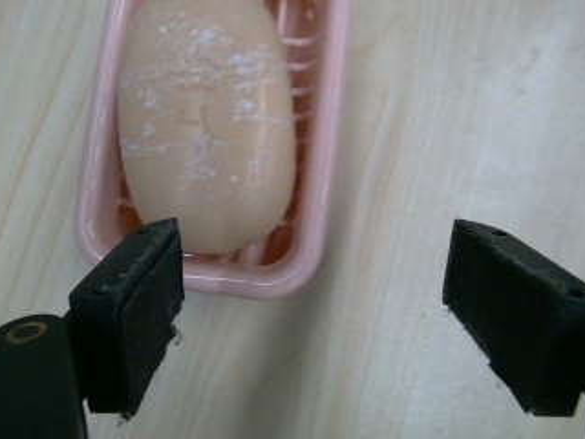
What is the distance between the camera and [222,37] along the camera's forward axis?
0.401ft

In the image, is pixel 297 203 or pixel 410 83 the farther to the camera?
pixel 410 83

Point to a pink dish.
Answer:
[329, 138]

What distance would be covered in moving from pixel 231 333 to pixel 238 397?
0.03m

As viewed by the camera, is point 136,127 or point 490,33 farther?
point 490,33

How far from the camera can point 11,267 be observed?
0.540 feet

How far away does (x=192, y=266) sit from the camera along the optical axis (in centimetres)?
13.1

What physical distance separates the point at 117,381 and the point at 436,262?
0.417 ft

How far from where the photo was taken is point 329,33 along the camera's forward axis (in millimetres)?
133

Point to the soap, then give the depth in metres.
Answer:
(205, 125), 0.119 metres

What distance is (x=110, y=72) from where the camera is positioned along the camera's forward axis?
136 mm

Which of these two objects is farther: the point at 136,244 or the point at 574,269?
the point at 574,269

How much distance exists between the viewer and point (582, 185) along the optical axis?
16.0 centimetres

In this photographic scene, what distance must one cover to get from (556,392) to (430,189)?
0.330 feet

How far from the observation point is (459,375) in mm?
156

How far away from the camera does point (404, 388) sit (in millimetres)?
157

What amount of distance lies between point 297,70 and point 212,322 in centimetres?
10.4

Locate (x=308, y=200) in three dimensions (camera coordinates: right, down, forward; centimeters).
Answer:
(0.5, -0.6, 13.0)

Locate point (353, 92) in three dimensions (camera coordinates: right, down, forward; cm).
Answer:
(2.5, -5.3, 16.5)
